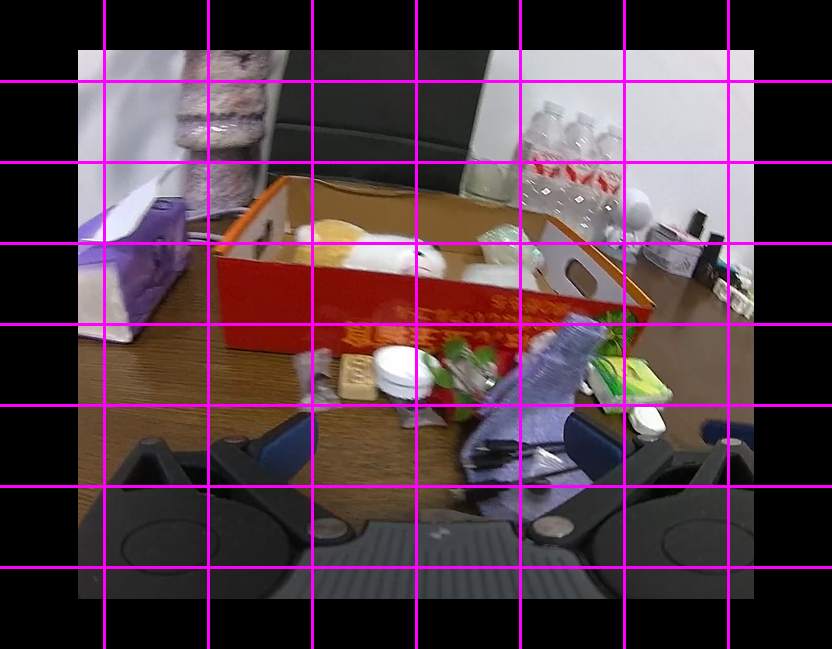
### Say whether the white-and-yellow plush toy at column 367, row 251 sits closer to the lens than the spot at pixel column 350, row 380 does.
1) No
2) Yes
1

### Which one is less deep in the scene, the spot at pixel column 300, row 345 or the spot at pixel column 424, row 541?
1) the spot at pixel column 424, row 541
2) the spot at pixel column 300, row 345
1

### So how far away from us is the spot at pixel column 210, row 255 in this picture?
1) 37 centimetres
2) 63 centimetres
1

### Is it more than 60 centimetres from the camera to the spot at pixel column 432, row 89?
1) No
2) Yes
1

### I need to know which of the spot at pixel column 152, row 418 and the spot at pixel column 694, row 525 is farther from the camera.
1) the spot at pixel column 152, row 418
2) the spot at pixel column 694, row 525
1

